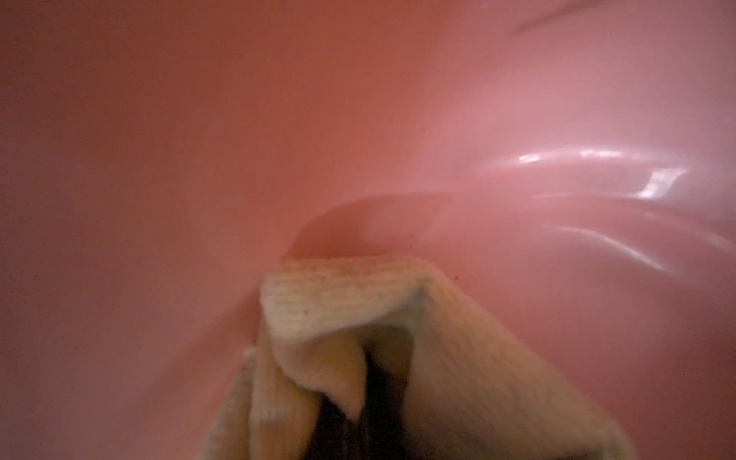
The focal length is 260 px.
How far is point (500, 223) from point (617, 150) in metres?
0.031

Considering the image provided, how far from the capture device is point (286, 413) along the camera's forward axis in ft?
0.199

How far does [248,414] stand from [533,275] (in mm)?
85

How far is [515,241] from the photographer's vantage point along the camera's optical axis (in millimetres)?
73

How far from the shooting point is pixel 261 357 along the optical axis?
68mm

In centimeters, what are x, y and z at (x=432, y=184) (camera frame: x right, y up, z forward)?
(2.0, 1.1, 7.0)

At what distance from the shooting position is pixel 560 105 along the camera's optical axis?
62 millimetres

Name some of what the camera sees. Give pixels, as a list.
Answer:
- bucket (199, 139)
- pale tan cloth (346, 299)

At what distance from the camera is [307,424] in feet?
0.198

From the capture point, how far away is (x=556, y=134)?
0.213 ft

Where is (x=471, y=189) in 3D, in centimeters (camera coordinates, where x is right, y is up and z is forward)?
(3.1, 0.9, 7.1)

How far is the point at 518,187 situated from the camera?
70mm

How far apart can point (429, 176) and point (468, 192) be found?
12mm

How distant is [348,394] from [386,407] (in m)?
0.012

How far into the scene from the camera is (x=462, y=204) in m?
0.072
